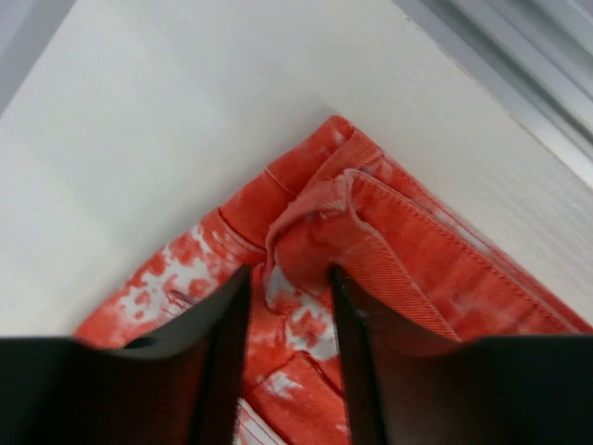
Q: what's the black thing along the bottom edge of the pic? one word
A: Gripper
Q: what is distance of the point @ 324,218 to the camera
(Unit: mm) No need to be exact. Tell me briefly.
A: That's 139 millimeters.
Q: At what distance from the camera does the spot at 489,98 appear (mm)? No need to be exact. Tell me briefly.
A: Somewhere near 160 millimeters.
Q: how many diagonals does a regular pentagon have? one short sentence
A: A regular pentagon has five diagonals.
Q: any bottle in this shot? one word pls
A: No
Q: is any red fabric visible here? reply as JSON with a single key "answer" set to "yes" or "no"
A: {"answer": "yes"}
